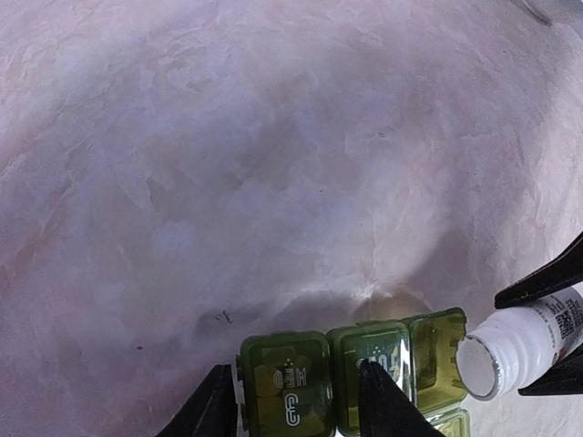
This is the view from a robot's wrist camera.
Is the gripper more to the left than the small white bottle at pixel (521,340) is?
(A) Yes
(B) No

A

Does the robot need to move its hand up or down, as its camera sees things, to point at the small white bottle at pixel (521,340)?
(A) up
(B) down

A

